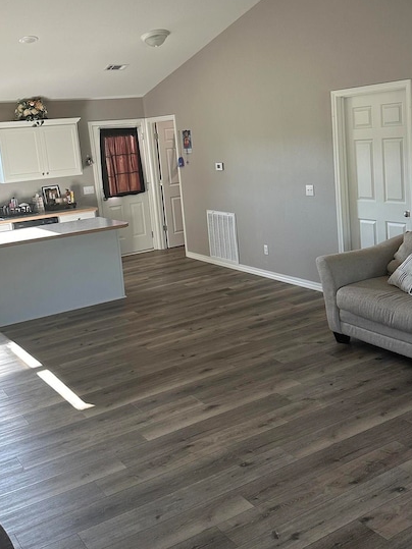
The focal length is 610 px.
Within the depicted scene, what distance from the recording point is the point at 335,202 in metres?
5.98

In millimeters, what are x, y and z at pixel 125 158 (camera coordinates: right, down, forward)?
(-1216, -1769, 9071)

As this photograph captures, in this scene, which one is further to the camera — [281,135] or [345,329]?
[281,135]

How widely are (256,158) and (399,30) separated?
7.65 ft

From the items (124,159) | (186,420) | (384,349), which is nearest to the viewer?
(186,420)

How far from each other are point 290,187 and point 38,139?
11.9 ft

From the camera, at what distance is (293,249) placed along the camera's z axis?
670 cm

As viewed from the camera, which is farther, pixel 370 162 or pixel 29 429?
pixel 370 162

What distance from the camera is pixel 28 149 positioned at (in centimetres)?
797

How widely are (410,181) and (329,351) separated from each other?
5.45 ft

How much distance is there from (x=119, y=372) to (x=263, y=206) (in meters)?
3.05

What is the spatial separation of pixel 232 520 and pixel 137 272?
5421mm

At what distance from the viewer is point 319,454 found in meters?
3.32

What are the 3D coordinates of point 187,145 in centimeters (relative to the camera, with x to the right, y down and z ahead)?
(-26, -179, 825)

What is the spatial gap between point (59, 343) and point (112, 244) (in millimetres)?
1557

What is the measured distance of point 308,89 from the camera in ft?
19.8

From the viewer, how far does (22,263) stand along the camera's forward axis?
244 inches

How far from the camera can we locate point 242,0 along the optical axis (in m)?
6.28

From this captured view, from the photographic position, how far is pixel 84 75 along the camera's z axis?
758cm

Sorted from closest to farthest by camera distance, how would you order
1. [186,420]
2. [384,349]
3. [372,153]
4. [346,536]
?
1. [346,536]
2. [186,420]
3. [384,349]
4. [372,153]

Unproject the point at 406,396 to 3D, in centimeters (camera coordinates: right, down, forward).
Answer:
(124, 75, 388)

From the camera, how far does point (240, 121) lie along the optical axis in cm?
707

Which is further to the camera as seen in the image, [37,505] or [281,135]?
[281,135]
